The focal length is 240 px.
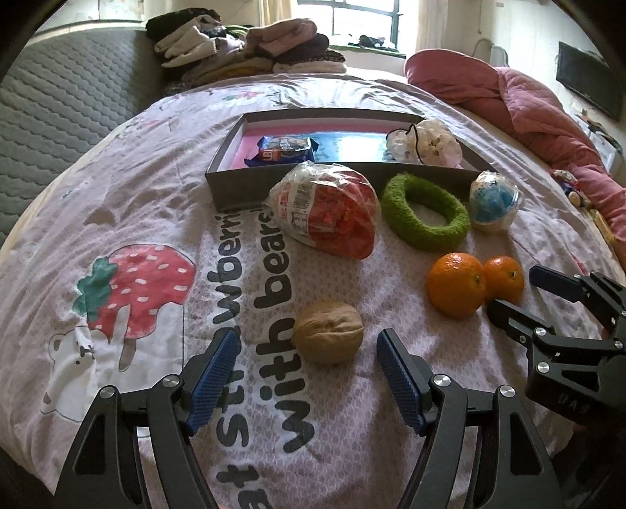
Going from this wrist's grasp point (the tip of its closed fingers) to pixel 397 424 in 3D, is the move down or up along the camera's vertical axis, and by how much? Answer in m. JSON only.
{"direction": "down", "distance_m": 0.038}

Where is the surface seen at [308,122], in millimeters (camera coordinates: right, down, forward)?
(-2, -234, 337)

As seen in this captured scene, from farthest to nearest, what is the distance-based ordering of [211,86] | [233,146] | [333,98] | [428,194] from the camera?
[211,86], [333,98], [233,146], [428,194]

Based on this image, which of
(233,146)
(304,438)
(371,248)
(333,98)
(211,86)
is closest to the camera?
(304,438)

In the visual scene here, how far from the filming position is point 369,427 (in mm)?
92

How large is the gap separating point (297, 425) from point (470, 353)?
10.4cm

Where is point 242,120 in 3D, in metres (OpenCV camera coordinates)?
(-0.103, -0.228, 0.313)

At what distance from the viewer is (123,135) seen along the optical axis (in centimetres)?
40.7

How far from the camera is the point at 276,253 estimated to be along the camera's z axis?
158mm

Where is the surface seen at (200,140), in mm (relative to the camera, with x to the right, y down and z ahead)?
(-167, -197, 307)

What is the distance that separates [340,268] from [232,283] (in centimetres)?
6.8

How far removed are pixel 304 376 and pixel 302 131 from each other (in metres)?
0.33

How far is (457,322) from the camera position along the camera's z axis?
126 millimetres

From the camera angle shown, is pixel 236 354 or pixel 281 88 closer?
pixel 236 354

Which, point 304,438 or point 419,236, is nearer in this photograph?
point 304,438

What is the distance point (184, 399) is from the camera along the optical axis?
0.07 meters

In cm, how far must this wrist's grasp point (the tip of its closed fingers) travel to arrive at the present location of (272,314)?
2.2

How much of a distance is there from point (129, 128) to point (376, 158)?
659 millimetres

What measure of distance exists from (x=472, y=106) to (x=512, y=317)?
2.998 ft

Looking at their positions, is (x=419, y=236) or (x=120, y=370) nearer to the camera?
(x=120, y=370)

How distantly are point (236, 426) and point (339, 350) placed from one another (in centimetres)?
6.3

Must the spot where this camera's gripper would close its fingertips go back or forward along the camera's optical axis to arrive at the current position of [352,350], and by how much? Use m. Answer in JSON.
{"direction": "back", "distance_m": 0.023}

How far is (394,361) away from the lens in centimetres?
9.2

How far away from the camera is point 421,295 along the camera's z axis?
0.453ft

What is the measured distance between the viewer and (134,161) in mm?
289

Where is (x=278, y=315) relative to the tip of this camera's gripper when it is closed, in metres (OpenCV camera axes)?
(-0.017, -0.009, 0.001)

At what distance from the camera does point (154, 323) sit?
4.81 inches
